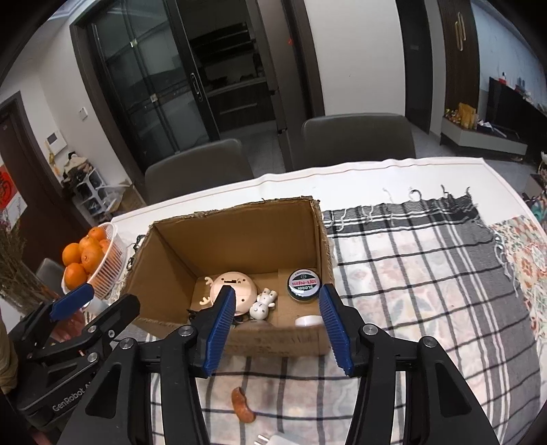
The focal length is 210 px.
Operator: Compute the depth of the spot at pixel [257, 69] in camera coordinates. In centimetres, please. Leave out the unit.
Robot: 253.5
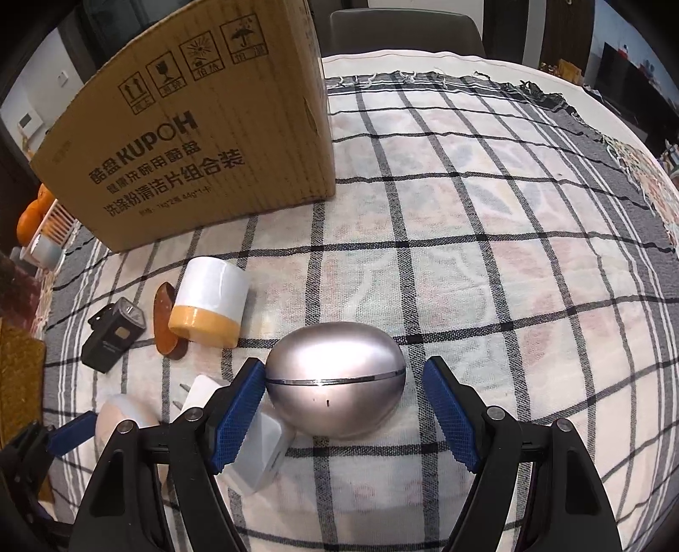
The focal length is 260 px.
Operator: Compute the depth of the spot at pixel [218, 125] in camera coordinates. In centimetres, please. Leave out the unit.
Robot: 10.4
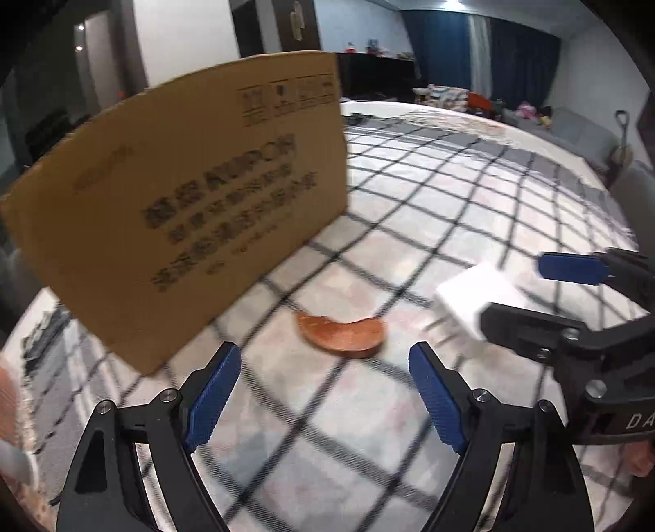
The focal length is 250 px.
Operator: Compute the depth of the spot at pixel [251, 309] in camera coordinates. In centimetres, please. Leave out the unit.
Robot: 17.0
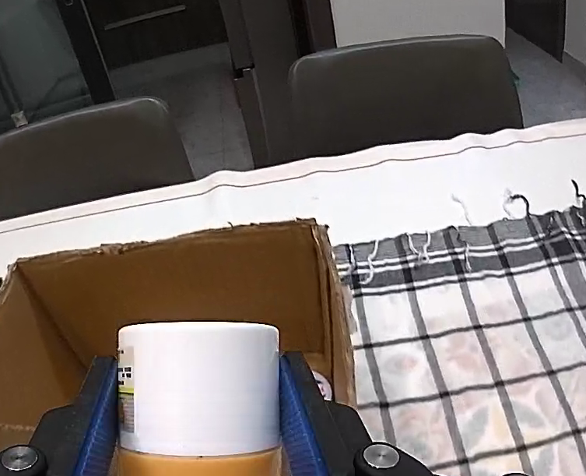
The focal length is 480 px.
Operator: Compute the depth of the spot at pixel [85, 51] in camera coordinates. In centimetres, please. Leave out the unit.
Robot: 133.5
